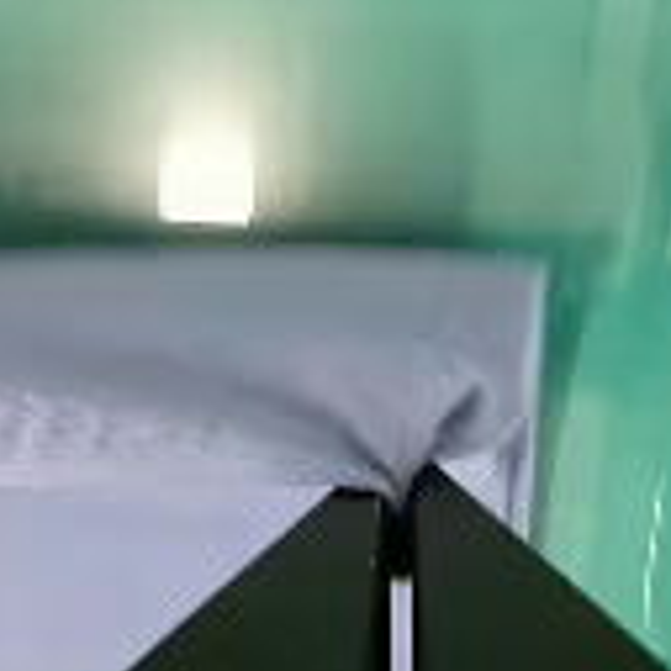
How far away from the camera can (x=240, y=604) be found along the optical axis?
0.12 m

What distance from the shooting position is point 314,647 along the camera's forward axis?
112mm

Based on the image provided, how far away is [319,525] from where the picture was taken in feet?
0.47

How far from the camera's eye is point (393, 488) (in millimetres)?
158

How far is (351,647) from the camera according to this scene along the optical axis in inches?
4.43

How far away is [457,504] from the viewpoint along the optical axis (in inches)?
5.92

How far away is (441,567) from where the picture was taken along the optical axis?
13.4cm
